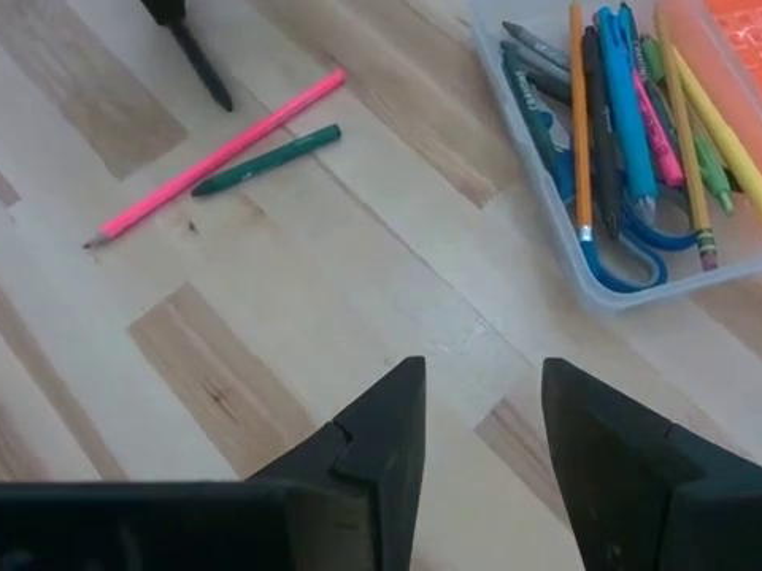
Operator: If this photo were cut into a left photo and a right photo, which one, left or right, would the pink pencil at (x=111, y=229) mostly be missing from?
Robot: Right
Operator: Quick one: tapping the green pen at (x=327, y=135) to move it farther from the pink pencil at (x=111, y=229). right or left side, as seen in the image?
Robot: Left
Operator: Suppose the image is mirrored top-to-bottom; is the pink pencil at (x=111, y=229) then positioned higher in it than the green pen at (x=327, y=135)?
Robot: Yes
Operator: For the pink pen at (x=665, y=160) to be kept by the crop, which half of the frame should be trimmed off, right or left?
Robot: Left
Operator: Which direction word would guide someone correctly about where the green pen at (x=327, y=135) is relative to the pink pen at (x=665, y=160), right or left?
Robot: Left
